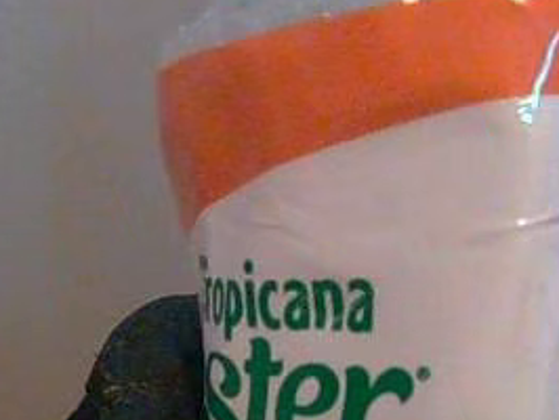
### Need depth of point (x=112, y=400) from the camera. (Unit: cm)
7.4

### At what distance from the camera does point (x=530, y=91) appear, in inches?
2.4

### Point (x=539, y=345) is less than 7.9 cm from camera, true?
yes

